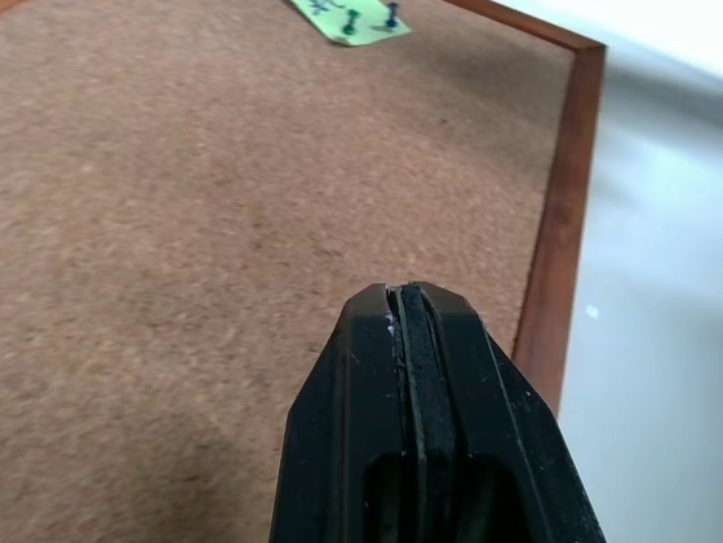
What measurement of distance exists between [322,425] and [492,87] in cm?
25.0

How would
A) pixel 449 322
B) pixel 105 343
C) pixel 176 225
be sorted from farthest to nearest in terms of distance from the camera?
pixel 176 225 → pixel 105 343 → pixel 449 322

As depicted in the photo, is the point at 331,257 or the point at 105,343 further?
the point at 331,257

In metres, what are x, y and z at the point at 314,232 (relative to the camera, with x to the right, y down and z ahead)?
(-0.018, -0.015, 0.191)

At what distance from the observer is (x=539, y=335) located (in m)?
0.18

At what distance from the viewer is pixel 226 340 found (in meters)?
0.16

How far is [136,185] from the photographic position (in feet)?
0.61

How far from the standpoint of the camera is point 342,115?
0.767 feet

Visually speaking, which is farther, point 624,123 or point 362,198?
point 624,123

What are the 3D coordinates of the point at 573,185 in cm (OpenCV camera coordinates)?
(9.6, -3.9, 23.0)

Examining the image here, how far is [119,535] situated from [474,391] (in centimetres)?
10.6

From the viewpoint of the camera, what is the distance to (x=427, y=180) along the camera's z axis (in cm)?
21.9

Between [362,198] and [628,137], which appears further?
[628,137]

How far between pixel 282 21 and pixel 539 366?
0.22 meters

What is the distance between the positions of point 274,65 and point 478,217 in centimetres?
12.6

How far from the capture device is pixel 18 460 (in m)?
0.13

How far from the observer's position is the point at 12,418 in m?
0.13

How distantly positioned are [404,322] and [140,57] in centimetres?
21.8

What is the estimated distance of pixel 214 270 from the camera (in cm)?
17.2

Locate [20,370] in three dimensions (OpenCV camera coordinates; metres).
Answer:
(-0.096, 0.028, 0.140)

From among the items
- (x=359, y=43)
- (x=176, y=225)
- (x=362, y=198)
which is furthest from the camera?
(x=359, y=43)

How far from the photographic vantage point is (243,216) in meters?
0.19

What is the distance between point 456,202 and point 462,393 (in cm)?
15.9
